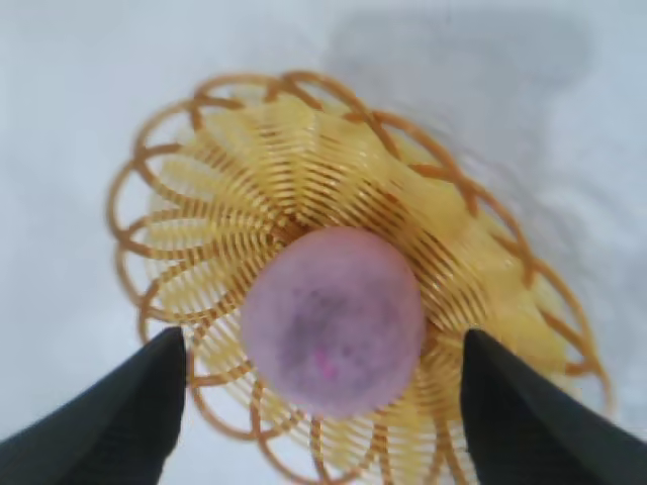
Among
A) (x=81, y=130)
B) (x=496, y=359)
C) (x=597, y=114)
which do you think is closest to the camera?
(x=496, y=359)

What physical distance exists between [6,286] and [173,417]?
0.608ft

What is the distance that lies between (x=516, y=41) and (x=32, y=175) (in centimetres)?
20.6

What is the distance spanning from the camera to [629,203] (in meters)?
0.176

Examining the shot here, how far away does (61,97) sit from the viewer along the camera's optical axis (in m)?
0.220

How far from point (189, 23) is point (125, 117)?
0.155 feet

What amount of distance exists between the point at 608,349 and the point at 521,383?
114 mm

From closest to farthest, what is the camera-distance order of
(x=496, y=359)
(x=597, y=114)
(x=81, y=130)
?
(x=496, y=359) < (x=597, y=114) < (x=81, y=130)

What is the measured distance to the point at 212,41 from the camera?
0.654 feet

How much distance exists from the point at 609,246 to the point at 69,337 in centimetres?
23.5

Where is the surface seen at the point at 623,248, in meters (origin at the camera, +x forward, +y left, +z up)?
(0.180, -0.102, -0.006)

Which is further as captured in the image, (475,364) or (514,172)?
(514,172)

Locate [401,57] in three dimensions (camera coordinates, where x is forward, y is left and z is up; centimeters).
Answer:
(18.7, -2.7, 6.3)

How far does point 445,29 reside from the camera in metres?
0.182

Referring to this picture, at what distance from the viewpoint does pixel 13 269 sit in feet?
0.811

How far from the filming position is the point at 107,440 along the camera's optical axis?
0.080m

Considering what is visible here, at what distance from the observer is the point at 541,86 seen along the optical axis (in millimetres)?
178

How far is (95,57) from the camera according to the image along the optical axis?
21.2cm

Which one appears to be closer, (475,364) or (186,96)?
(475,364)

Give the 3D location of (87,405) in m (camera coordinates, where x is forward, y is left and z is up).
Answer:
(0.086, 0.039, -0.029)

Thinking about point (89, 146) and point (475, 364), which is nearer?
point (475, 364)

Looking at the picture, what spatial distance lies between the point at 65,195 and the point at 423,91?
160 mm

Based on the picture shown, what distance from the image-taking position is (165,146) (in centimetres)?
21.0
